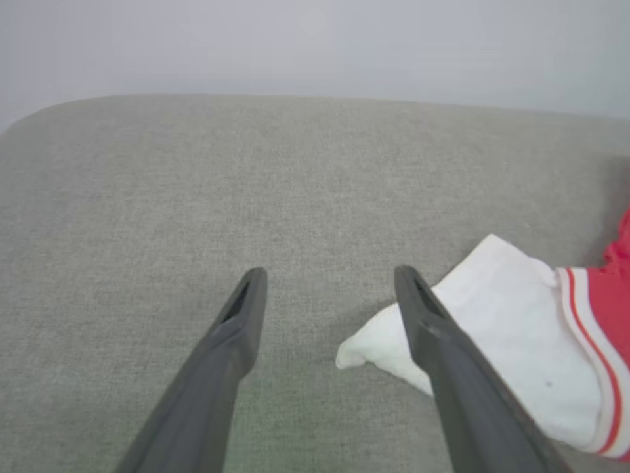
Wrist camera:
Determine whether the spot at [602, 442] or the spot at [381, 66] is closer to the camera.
spot at [602, 442]
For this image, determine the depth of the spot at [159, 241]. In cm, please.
21.6
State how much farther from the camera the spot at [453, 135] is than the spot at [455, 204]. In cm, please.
5.7
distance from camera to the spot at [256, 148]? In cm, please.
27.7
